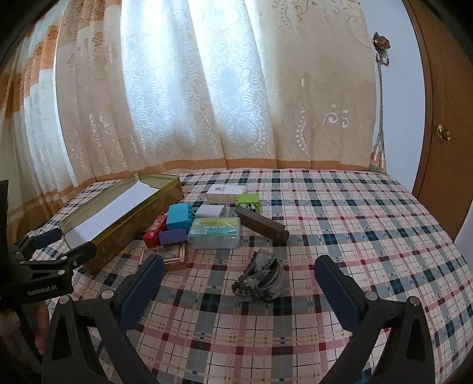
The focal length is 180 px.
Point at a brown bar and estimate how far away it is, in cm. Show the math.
Position in the image: (262, 226)
Endpoints: (256, 233), (265, 217)
Apparent span = √((265 − 256)² + (233 − 217)²) = 18 px
Real span ≈ 2.9 cm
Distance from the camera = focal length × real span ÷ apparent span = 180 × 2.9 ÷ 18 = 29.0 cm
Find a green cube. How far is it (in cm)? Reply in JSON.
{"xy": [250, 202], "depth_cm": 31.9}
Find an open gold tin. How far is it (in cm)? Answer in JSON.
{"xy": [124, 227], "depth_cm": 27.6}
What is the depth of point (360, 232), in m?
0.260
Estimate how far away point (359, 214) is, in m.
0.301
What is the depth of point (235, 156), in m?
0.520
